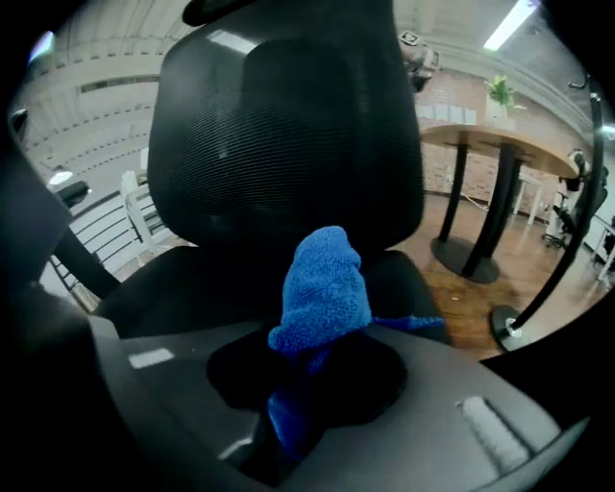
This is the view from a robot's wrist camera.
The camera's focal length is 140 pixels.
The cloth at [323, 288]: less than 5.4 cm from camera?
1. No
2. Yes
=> 1. No
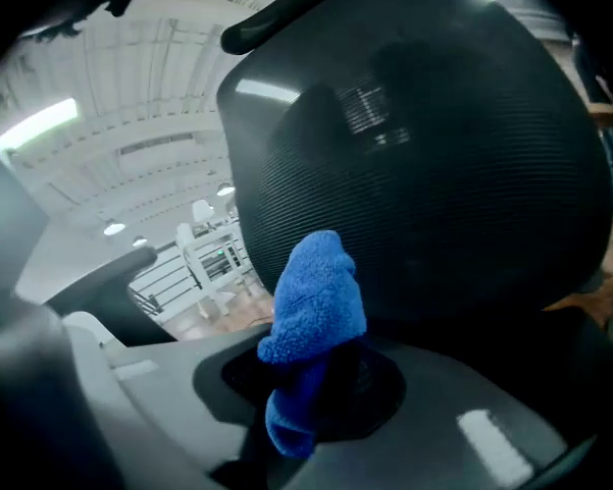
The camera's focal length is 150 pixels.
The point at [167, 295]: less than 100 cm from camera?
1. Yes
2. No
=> 2. No
